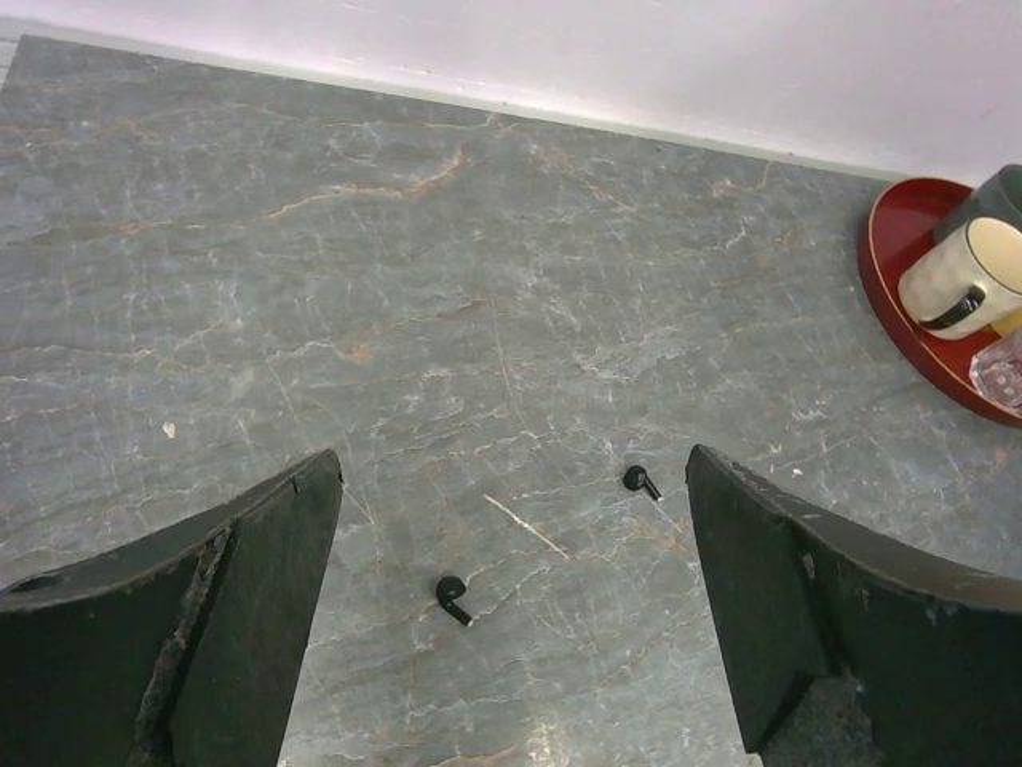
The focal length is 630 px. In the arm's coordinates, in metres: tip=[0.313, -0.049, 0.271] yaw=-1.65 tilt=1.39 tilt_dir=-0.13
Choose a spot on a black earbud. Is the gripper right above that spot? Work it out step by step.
Black earbud: at (452, 587)
Spot straight below the gripper: (407, 625)
Offset right in the picture: about 0.024 m
Offset up in the picture: about 0.022 m
Picture right, in the arm's axes = (cos(yaw), sin(yaw)) = (cos(-1.65), sin(-1.65)) = (-0.079, -0.997)
Picture up, in the arm's axes = (-sin(yaw), cos(yaw)) = (0.997, -0.079)
Move = offset right * picture right + offset up * picture up = 0.024 * (-0.079, -0.997) + 0.022 * (0.997, -0.079) = (0.020, -0.026) m
Target = tip + move = (0.313, -0.049) + (0.020, -0.026) = (0.333, -0.075) m
Length of the move = sqrt(0.020^2 + (-0.026)^2) = 0.033 m
Lined up (within 0.02 m)? 0.033 >= 0.02, so no
